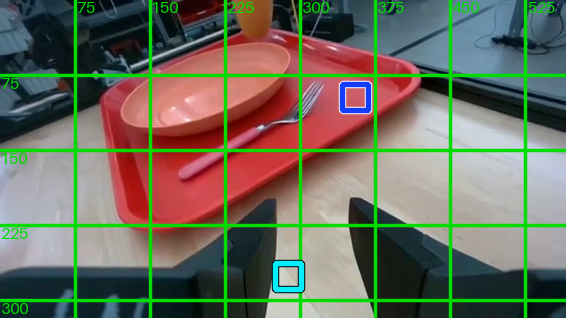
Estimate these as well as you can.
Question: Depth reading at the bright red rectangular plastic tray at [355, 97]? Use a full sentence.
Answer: Seen from the camera, the bright red rectangular plastic tray at [355, 97] lies at a depth of 347 mm.

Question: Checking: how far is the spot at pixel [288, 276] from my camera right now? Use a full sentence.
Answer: From the viewpoint of this photo, the spot at pixel [288, 276] is 193 mm away.

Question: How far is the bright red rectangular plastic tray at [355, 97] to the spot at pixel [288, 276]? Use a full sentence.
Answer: The 3D distance between the bright red rectangular plastic tray at [355, 97] and the spot at pixel [288, 276] comes to 234 mm.

